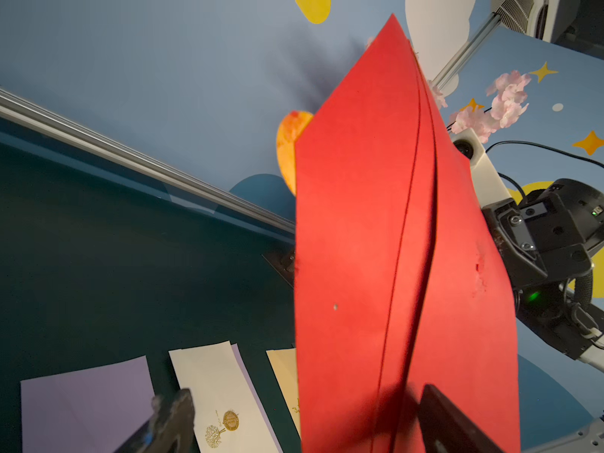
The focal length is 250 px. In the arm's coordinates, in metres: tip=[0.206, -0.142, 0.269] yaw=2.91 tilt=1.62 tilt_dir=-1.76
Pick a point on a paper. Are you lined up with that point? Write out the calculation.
Paper: at (381, 234)
Where the gripper would land if it went straight down: (307, 390)
Gap right in the picture: about -0.012 m (as if seen from straight overhead; perspective puts the point's pixel right of the landing spot)
Gap up in the picture: about 0.019 m
Picture right, in the arm's axes = (cos(yaw), sin(yaw)) = (cos(2.91), sin(2.91)) = (-0.973, 0.230)
Picture up, in the arm's axes = (-sin(yaw), cos(yaw)) = (-0.230, -0.973)
Move = gap right * picture right + gap up * picture up = -0.012 * (-0.973, 0.230) + 0.019 * (-0.230, -0.973) = (0.007, -0.021) m
Goal = tip + move = (0.206, -0.142) + (0.007, -0.021) = (0.213, -0.163) m
Distance to move = sqrt(0.007^2 + (-0.021)^2) = 0.022 m
Lined up (within 0.02 m)? 0.022 >= 0.02, so no
